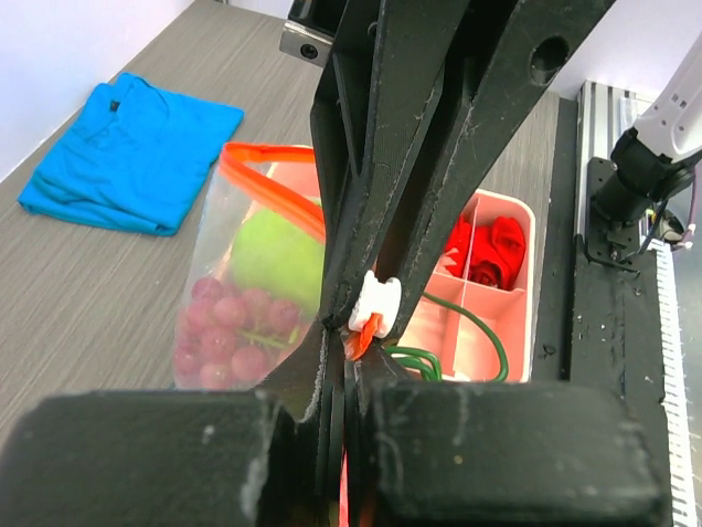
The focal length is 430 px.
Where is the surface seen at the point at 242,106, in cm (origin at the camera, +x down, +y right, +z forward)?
(-24.4, -16.9, 67.3)

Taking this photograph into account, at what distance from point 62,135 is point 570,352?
72.7cm

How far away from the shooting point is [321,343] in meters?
0.108

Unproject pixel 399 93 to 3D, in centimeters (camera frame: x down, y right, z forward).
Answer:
(-3.7, 1.0, 9.4)

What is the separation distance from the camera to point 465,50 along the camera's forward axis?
0.098 metres

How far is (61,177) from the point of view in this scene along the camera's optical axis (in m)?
0.529

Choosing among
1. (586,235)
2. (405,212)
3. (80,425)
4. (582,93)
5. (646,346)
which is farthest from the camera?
(582,93)

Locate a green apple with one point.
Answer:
[275,248]

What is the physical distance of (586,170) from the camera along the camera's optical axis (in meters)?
0.655

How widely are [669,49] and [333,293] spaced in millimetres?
884

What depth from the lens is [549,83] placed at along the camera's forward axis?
0.320 ft

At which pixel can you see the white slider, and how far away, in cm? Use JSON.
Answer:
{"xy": [375, 301], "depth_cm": 10.6}

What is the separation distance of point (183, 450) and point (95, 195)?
1.937ft

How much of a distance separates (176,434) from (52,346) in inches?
20.58

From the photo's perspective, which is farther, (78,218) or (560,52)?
(78,218)

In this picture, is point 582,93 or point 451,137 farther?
point 582,93

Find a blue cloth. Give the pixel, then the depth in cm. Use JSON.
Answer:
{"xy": [131, 154], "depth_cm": 57.6}

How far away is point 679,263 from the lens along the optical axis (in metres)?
0.582

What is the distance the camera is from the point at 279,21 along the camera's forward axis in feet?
2.648

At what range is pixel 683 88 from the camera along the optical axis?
16.89 inches

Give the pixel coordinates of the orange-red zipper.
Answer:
[275, 187]
